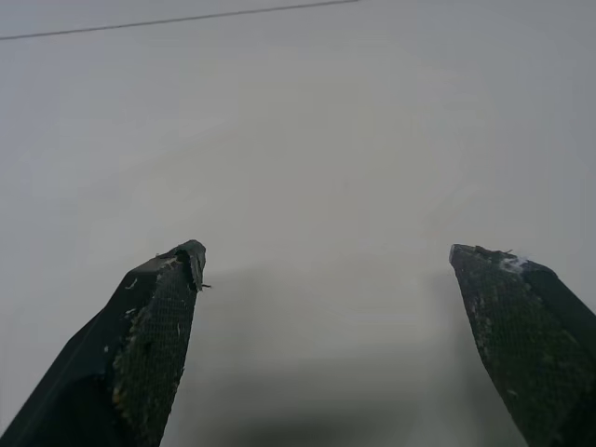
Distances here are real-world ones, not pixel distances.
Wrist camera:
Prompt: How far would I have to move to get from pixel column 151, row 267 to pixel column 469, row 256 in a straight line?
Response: 75 mm

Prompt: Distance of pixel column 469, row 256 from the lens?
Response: 90 mm

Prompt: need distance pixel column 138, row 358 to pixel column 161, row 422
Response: 17 mm

